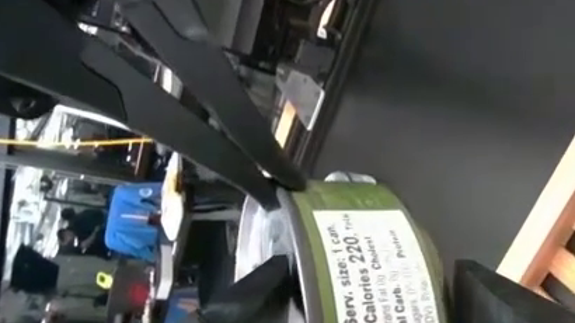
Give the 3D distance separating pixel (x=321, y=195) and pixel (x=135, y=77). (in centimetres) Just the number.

5.0

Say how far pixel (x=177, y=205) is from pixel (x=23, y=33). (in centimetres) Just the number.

213.3

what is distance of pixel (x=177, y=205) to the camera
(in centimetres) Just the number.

217.2

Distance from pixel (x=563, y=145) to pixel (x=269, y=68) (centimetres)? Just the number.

34.2

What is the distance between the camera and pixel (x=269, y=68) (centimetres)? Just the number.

51.8

